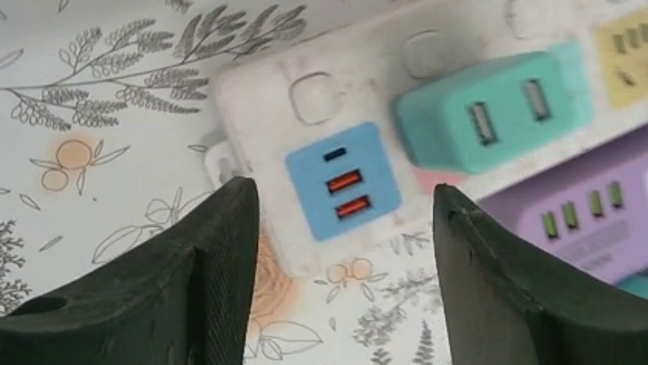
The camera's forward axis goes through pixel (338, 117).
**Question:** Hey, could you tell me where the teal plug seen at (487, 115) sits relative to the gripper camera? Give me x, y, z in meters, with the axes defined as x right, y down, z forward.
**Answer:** [0.042, -0.001, 0.169]

